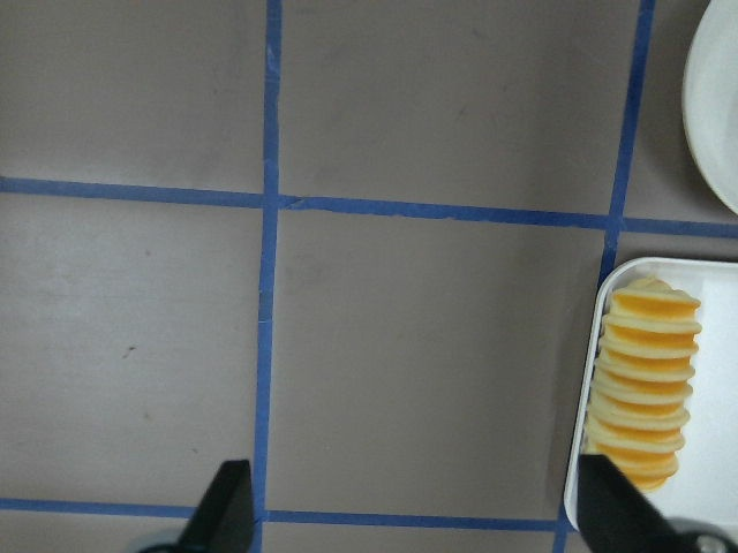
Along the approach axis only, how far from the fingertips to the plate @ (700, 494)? 24.6cm.
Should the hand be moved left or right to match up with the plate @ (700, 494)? Right.
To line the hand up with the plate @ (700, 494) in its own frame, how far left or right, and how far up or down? 24.6cm to the right and 13.8cm down.
